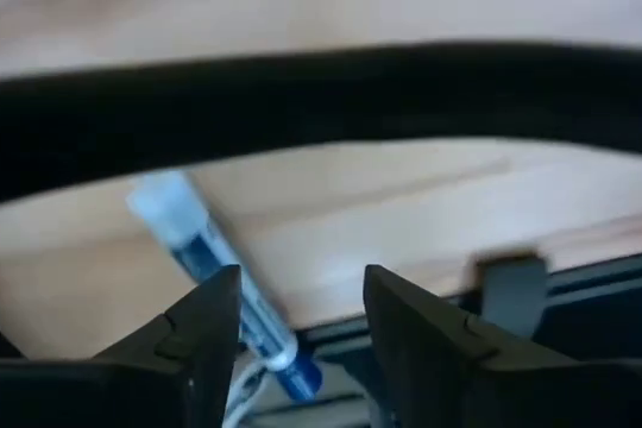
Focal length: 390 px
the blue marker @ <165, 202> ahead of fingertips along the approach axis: 2 centimetres
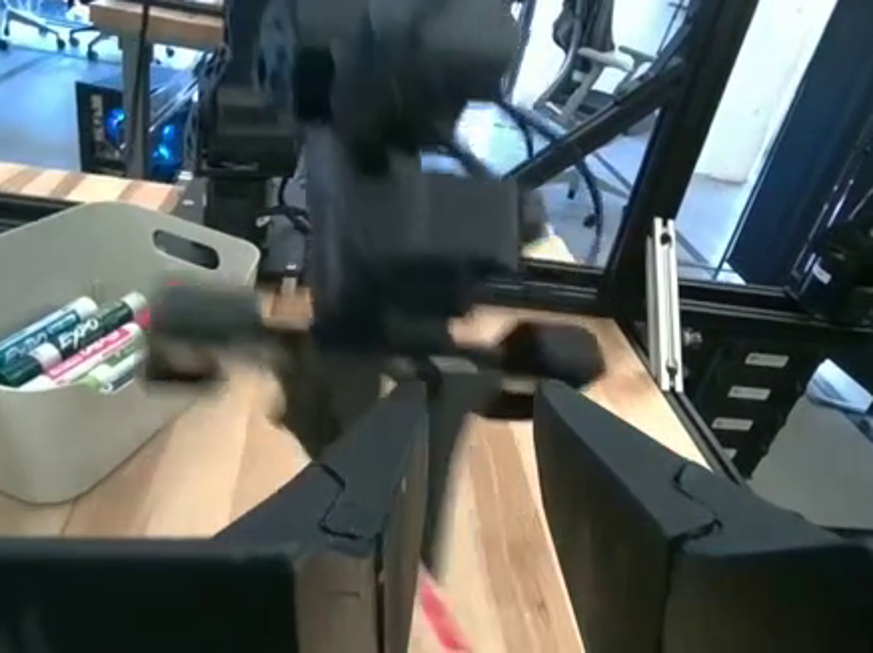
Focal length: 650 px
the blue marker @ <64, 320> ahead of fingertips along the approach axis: 31 centimetres
